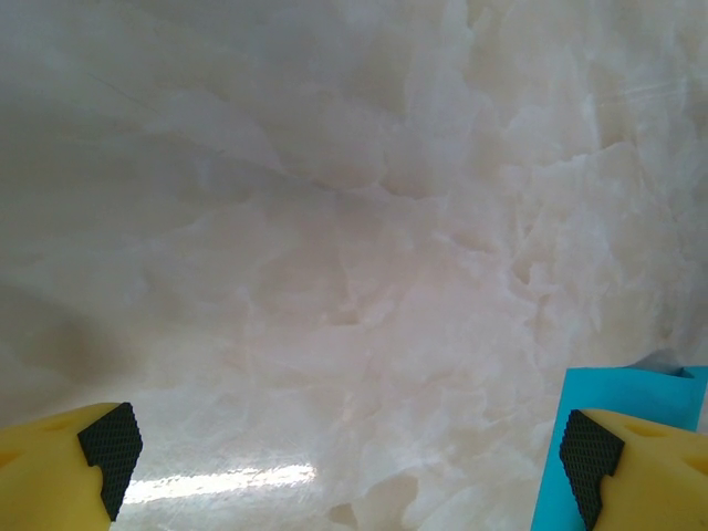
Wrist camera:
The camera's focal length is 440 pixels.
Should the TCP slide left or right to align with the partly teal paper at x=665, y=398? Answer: right
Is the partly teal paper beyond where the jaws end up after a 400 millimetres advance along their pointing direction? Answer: no
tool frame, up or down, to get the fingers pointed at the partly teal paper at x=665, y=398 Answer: down
